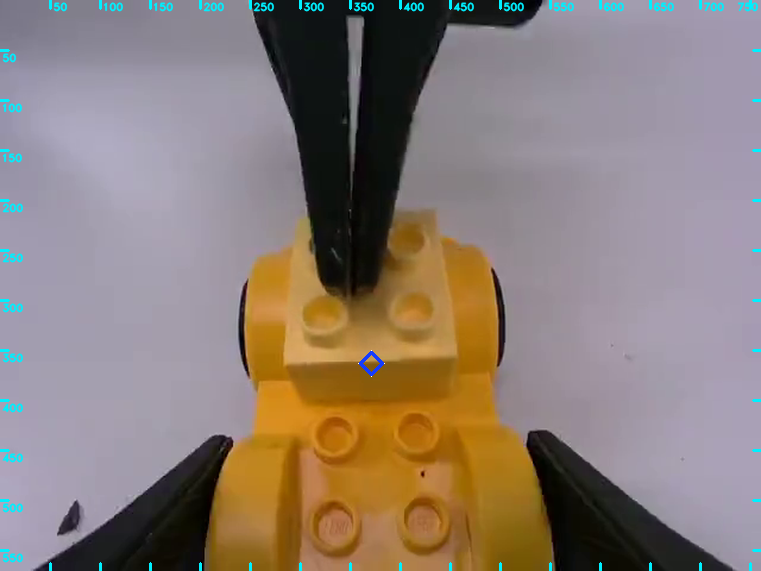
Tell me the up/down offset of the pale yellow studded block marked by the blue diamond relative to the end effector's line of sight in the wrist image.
Up 2.2 cm

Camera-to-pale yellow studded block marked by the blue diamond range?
8.7 cm

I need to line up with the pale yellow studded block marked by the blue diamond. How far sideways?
Left 0.3 cm

